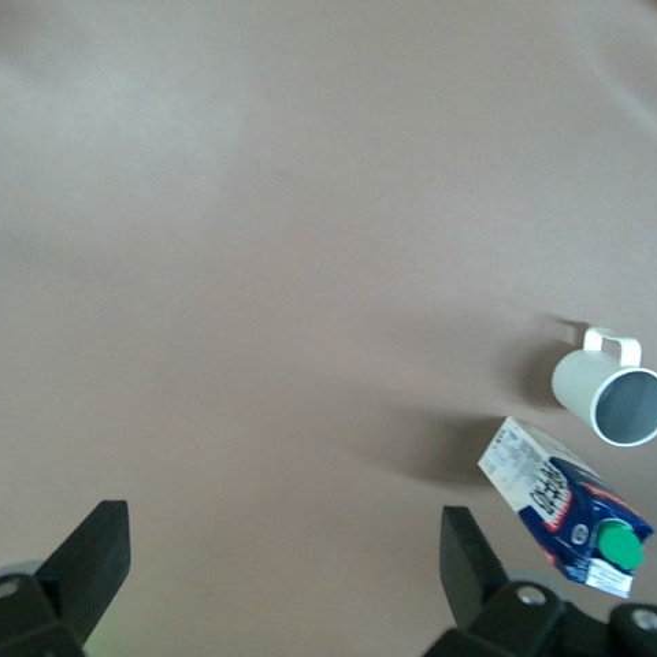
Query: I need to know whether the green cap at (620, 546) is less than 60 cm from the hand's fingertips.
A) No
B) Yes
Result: B
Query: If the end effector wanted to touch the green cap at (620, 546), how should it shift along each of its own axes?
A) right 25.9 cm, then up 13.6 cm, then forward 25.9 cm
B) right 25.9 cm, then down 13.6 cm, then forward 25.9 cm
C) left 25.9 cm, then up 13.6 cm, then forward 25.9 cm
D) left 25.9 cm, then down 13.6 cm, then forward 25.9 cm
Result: B
